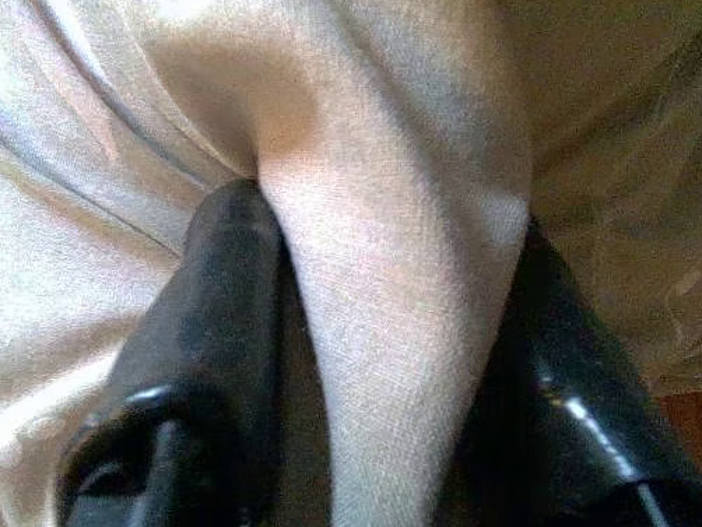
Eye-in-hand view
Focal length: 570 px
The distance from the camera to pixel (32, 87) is 0.088 meters.
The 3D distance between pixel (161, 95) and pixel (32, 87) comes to 0.028 meters.
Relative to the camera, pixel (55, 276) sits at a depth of 0.090 meters.
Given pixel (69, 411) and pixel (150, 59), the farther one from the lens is pixel (69, 411).
